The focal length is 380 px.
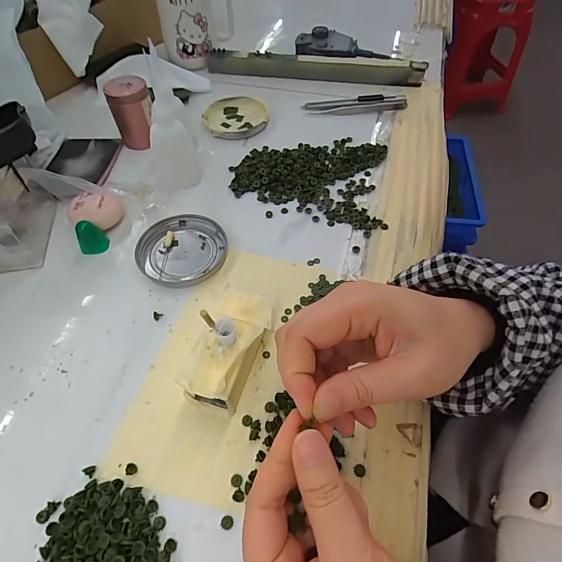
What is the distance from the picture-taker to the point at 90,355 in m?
0.286

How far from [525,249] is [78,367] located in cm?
193.0

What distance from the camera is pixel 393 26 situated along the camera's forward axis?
3.482 feet

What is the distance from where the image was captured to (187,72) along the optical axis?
1.731ft

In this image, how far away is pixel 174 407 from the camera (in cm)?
26.1

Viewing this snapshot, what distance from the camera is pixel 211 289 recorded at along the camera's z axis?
1.034 feet

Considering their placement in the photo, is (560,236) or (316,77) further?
(560,236)

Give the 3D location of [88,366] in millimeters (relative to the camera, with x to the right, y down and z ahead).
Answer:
(-144, 64, 280)

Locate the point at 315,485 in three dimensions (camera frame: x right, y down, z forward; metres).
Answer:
(0.015, 0.091, 0.166)

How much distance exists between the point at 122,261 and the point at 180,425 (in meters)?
0.160

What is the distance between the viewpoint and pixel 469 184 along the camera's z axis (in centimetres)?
100.5

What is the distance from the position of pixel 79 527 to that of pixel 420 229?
337mm

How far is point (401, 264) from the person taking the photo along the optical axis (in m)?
0.326

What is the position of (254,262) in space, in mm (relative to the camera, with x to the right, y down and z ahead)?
(-23, -16, 330)

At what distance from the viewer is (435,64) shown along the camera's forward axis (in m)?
0.540

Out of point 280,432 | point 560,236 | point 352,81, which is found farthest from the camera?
point 560,236

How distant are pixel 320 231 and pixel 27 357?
0.264 meters

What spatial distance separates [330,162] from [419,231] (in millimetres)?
130

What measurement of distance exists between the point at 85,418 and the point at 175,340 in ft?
0.258

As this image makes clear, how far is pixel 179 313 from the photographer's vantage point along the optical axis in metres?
0.305

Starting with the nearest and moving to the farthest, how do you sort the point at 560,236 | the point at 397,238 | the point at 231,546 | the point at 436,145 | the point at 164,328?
the point at 231,546, the point at 164,328, the point at 397,238, the point at 436,145, the point at 560,236

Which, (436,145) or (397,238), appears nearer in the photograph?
(397,238)
